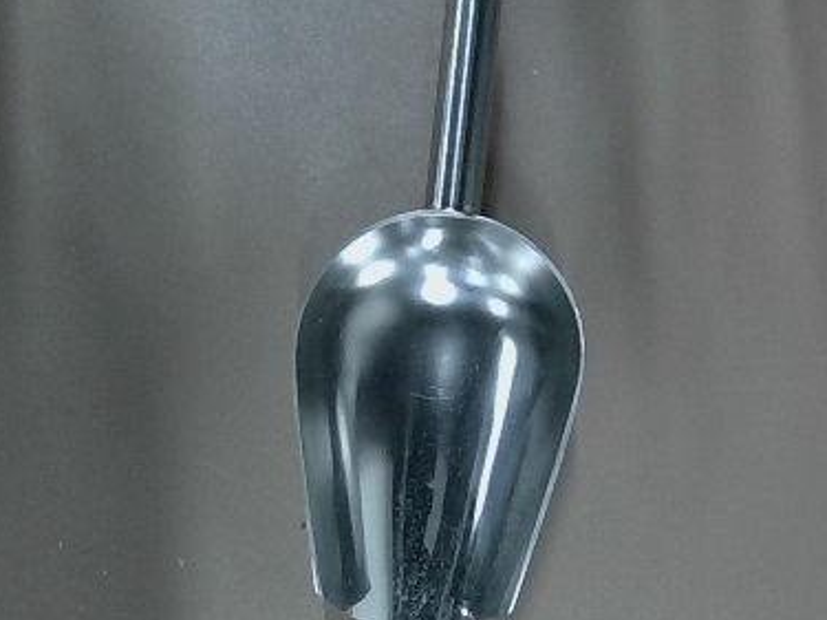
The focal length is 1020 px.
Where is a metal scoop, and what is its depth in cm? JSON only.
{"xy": [437, 327], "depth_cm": 33.8}
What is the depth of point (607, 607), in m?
0.380
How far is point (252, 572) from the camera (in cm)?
37.1
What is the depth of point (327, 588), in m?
0.357
